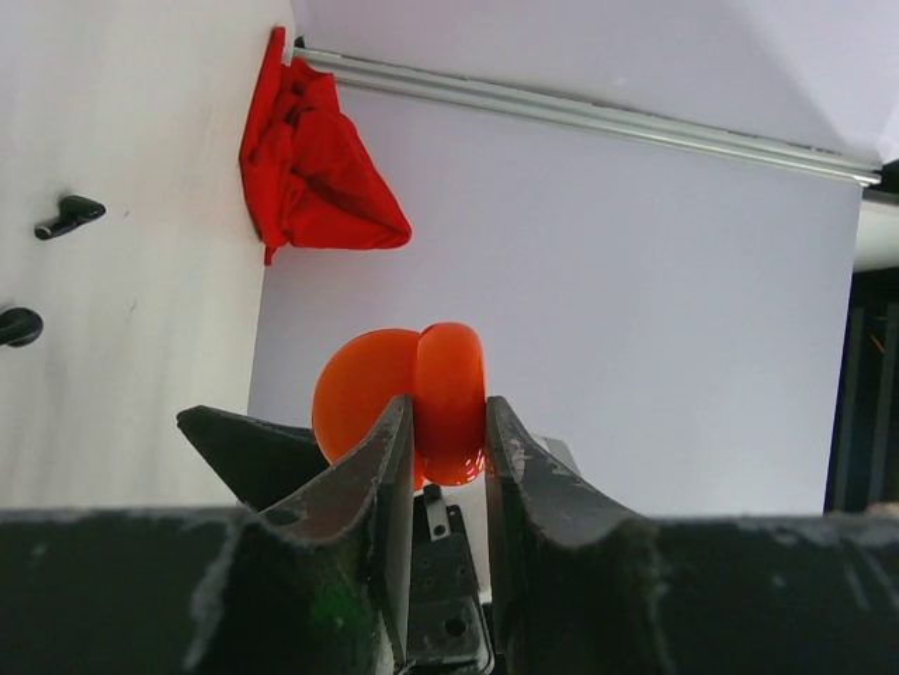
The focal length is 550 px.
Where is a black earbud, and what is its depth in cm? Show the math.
Location: (79, 211)
Endpoints: (36, 229), (95, 201)
Span in pixels = sqrt((95 - 36)^2 + (229 - 201)^2) = 65 px
True span ≈ 2.9 cm
Depth = focal length * true span / span in pixels = 550 * 2.9 / 65 = 24.5 cm
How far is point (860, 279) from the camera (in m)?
2.090
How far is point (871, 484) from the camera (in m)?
1.915
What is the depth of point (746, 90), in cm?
74.2
